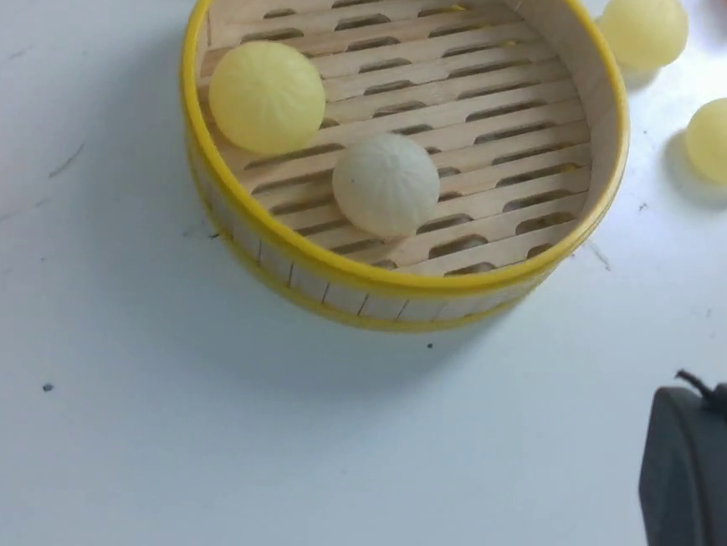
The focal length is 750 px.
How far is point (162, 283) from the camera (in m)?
0.371
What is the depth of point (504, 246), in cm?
38.1
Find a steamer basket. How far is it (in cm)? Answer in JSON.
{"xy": [448, 38], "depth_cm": 43.2}
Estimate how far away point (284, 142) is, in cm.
36.4
